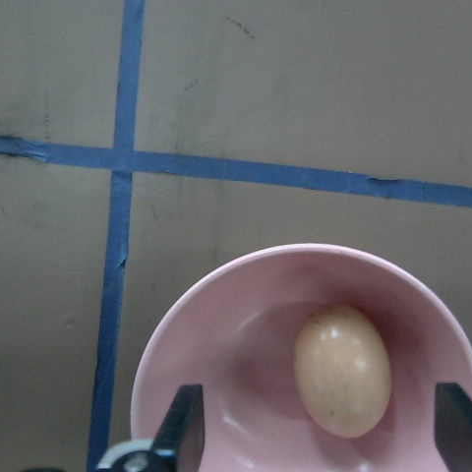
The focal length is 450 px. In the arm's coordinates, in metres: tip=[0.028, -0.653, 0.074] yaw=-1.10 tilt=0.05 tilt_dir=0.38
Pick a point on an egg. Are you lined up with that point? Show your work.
Egg: pixel (343, 370)
Going straight down, the gripper lands at: (310, 368)
Error right in the image ~ 0.014 m
Error up in the image ~ -0.001 m
Image right, in the arm's axes = (cos(yaw), sin(yaw)) = (cos(-1.10), sin(-1.10)) = (0.454, -0.891)
Image up, in the arm's axes = (-sin(yaw), cos(yaw)) = (0.891, 0.454)
Move = error right * image right + error up * image up = 0.014 * (0.454, -0.891) + (-0.001) * (0.891, 0.454) = (0.005, -0.013) m
Goal = tip + move = (0.028, -0.653) + (0.005, -0.013) = (0.033, -0.666) m
Length of the move = sqrt(0.005**2 + (-0.013)**2) = 0.014 m
Lined up (within 0.02 m)? 0.014 < 0.02, so yes
